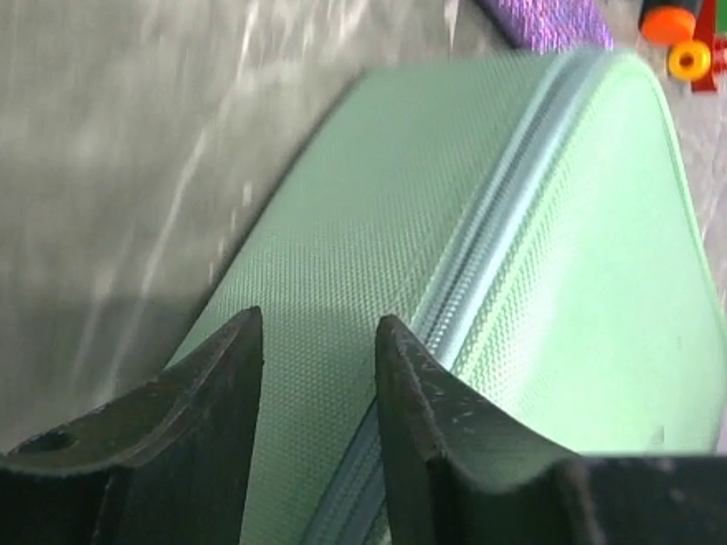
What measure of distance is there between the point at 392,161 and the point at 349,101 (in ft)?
0.156

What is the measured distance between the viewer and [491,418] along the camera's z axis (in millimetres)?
88

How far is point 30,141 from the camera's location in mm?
160

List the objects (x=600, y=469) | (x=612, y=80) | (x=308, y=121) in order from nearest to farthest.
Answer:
(x=600, y=469) → (x=612, y=80) → (x=308, y=121)

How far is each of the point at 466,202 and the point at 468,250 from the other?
0.054 feet

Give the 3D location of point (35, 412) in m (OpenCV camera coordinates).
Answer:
(-0.088, 0.038, 0.172)

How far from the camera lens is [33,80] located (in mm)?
158

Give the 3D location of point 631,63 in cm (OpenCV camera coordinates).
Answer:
(8.2, -6.4, 19.7)

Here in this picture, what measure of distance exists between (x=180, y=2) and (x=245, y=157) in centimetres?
5.1

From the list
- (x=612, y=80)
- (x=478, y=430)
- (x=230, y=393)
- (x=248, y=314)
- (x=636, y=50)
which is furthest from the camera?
(x=636, y=50)

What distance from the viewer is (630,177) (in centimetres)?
20.2

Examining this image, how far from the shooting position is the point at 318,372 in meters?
0.163

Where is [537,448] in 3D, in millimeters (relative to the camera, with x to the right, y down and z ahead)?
(20, 21, 77)

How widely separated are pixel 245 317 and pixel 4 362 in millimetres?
74

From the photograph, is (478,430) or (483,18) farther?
(483,18)

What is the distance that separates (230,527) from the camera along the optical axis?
0.114 m

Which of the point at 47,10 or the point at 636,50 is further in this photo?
the point at 636,50

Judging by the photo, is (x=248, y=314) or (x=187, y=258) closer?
(x=248, y=314)

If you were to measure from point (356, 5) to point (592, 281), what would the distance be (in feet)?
0.434

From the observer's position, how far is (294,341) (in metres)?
0.171

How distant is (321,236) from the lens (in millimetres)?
190

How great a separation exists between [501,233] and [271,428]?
2.95 inches

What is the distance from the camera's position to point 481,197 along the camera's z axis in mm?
172
